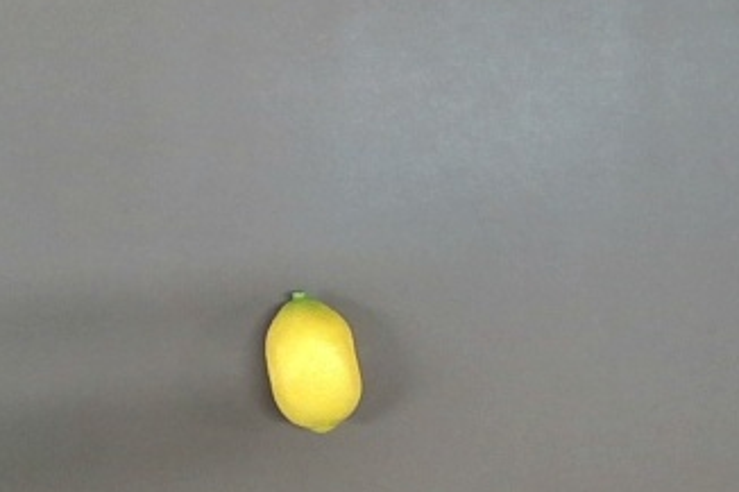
**Question:** check: width of the smooth oval lemon seen at [316, 386] < 7.3 cm?
**Answer:** Yep

**Question:** How far is the smooth oval lemon seen at [316, 386] from where the picture was taken? Reply in plain English.
**Answer:** The smooth oval lemon seen at [316, 386] sits about 55.6 cm away.

**Question:** Please estimate the real-world length of the smooth oval lemon seen at [316, 386], taking its longest visible dimension. Reply in plain English.
**Answer:** I'd guess 9.4 cm.

